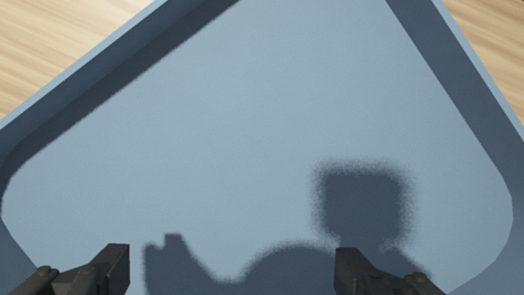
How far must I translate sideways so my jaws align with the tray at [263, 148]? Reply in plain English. In the left-right direction, the tray is displaced from the claw by 0.7 inches right.
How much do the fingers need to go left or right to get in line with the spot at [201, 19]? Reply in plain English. The off-center distance of the spot at [201, 19] from the gripper centerline is 0.7 inches left.
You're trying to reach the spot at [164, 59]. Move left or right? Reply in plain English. Relative to the end effector, the spot at [164, 59] falls on the left.
